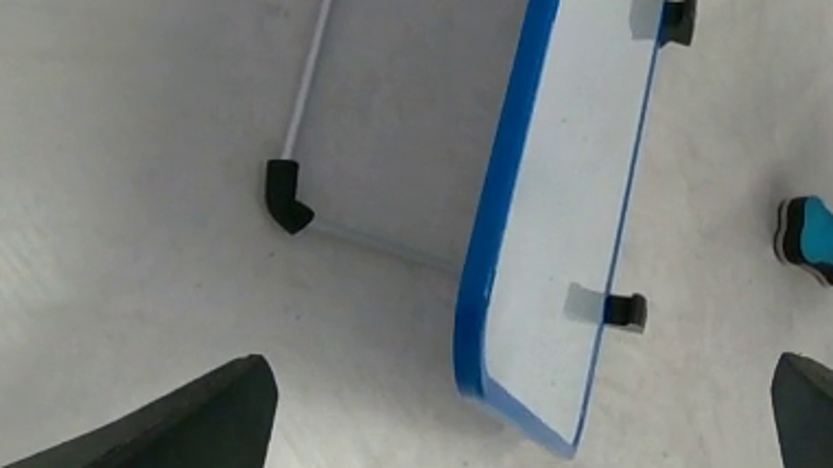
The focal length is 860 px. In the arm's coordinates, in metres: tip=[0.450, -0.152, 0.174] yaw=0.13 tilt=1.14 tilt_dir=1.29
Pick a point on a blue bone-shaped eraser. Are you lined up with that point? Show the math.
Blue bone-shaped eraser: at (823, 243)
Going straight down, the gripper lands at: (462, 375)
Error right in the picture ≈ 0.356 m
Error up in the picture ≈ 0.071 m
Picture right, in the arm's axes = (cos(yaw), sin(yaw)) = (cos(0.13), sin(0.13)) = (0.992, 0.130)
Picture up, in the arm's axes = (-sin(yaw), cos(yaw)) = (-0.130, 0.992)
Move = error right * picture right + error up * picture up = 0.356 * (0.992, 0.130) + 0.071 * (-0.130, 0.992) = (0.344, 0.117) m
New position = tip + move = (0.450, -0.152) + (0.344, 0.117) = (0.794, -0.035) m
Length of the move = sqrt(0.344^2 + 0.117^2) = 0.363 m
Lined up (within 0.02 m)? 0.363 >= 0.02, so no
